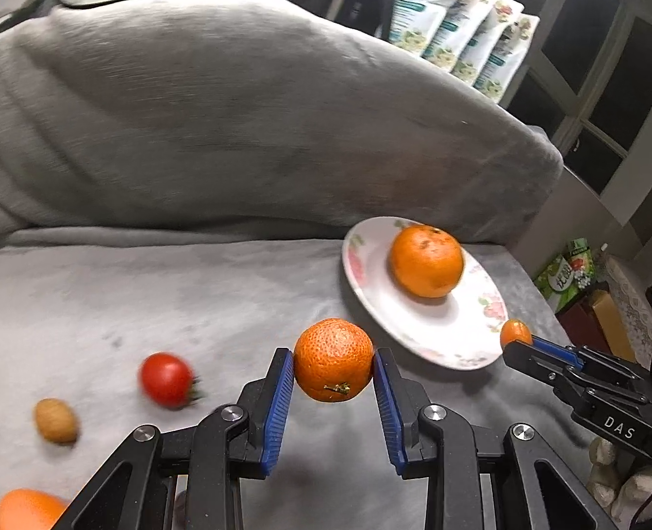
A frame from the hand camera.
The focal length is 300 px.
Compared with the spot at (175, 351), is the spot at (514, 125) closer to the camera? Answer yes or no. No
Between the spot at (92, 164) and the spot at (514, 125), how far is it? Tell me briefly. approx 41.1 cm
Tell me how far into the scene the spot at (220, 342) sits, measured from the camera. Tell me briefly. It's 18.7 cm away.
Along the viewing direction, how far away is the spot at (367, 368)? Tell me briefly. 12.1 cm from the camera.
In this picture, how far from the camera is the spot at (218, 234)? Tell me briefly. It's roughly 25.5 cm from the lens.
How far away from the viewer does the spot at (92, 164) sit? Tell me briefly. 15.7 cm.
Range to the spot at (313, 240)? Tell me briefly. 29.1 cm.
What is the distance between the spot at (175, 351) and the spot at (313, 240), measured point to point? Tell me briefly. That's roughly 16.8 cm.
